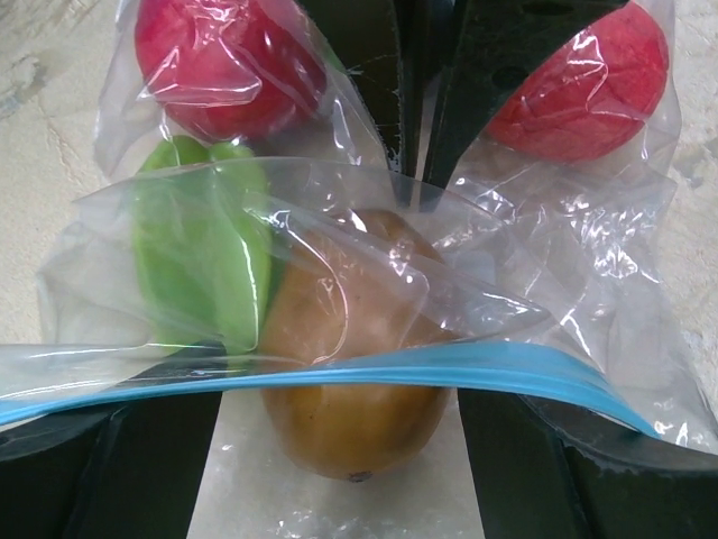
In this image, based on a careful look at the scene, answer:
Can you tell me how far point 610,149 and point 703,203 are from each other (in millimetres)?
57

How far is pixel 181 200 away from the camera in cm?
15.3

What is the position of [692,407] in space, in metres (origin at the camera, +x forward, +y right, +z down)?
(0.179, 0.125, 0.052)

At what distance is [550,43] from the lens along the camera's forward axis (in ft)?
0.29

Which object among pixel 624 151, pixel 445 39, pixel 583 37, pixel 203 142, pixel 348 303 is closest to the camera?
pixel 445 39

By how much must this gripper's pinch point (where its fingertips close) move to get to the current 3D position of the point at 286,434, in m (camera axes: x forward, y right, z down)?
(-0.009, -0.015, 0.022)

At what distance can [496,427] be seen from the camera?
105mm

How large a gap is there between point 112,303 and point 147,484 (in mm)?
123

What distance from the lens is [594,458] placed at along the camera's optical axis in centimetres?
6.5

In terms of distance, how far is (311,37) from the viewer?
19.2 cm

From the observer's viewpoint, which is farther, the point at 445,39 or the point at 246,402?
the point at 246,402

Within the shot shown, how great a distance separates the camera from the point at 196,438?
0.12 m

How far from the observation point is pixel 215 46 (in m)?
0.18

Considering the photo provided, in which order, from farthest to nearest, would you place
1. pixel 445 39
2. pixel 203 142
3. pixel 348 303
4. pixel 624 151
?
pixel 624 151
pixel 203 142
pixel 348 303
pixel 445 39

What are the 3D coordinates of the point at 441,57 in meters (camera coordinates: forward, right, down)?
(0.104, 0.018, -0.046)

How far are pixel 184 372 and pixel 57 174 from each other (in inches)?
6.62

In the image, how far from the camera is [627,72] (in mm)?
168

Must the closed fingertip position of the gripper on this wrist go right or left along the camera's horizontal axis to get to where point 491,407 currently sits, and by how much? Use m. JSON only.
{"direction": "right", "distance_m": 0.036}

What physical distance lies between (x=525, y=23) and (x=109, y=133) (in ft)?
0.71

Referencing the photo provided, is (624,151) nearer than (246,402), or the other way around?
(246,402)

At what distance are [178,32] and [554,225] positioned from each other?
0.17 meters

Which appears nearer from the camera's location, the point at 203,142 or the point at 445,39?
the point at 445,39

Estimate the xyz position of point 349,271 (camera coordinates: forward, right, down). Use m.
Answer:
(0.138, -0.003, 0.001)

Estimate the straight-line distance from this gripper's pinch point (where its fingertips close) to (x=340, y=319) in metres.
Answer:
0.02

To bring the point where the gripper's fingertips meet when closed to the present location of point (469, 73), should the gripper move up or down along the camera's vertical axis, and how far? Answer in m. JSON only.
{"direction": "up", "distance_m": 0.066}

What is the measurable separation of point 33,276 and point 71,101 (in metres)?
0.09

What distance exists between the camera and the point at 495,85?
4.15 inches
